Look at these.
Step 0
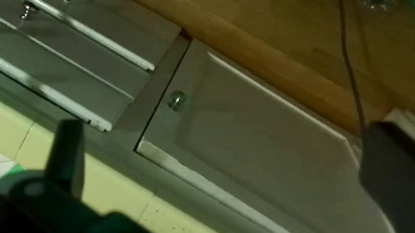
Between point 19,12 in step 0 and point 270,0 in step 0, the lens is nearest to point 19,12 in step 0.
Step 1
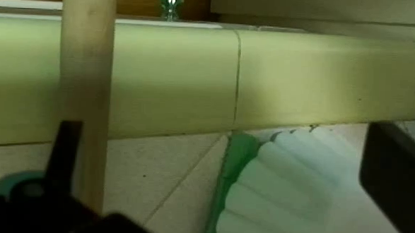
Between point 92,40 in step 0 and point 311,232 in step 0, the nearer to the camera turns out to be point 311,232 in step 0.
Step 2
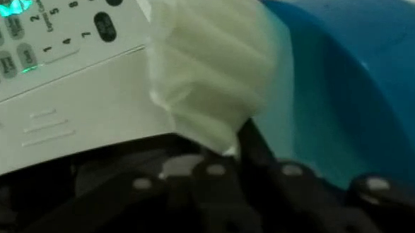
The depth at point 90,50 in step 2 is 281 mm.
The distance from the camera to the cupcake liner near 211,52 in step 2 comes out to 141 mm.
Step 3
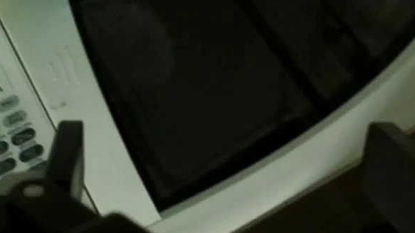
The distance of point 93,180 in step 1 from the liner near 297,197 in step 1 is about 112 mm.
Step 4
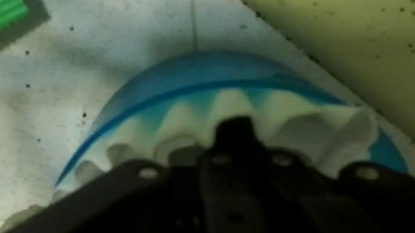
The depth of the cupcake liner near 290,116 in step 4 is 149 mm.
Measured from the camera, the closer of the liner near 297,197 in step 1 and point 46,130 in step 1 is point 46,130 in step 1.
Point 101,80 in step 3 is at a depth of 338 mm.
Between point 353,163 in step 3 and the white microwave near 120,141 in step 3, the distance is 156 mm.
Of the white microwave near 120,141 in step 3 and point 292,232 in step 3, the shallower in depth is the white microwave near 120,141 in step 3.
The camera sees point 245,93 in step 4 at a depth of 151 mm.
